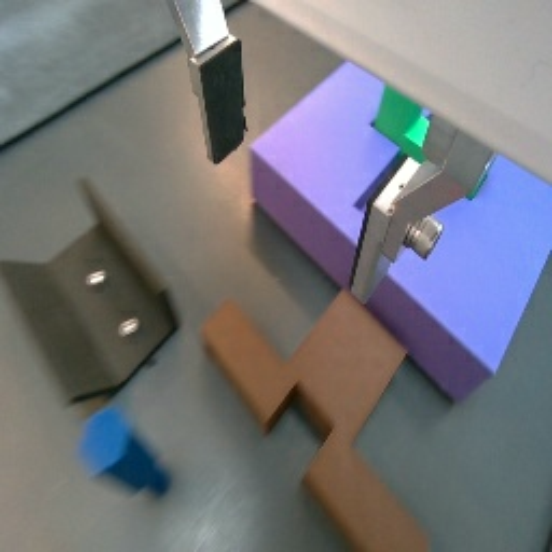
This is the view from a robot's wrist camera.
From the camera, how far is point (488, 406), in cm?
Around 26.3 centimeters.
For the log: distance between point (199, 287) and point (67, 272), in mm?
Around 117 millimeters.
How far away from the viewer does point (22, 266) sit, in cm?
Somewhere near 27.6 centimeters.
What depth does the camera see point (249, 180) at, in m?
I'd estimate 0.358 meters.
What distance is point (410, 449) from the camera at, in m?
Roughly 0.249 meters.
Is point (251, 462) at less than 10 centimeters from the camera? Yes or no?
no
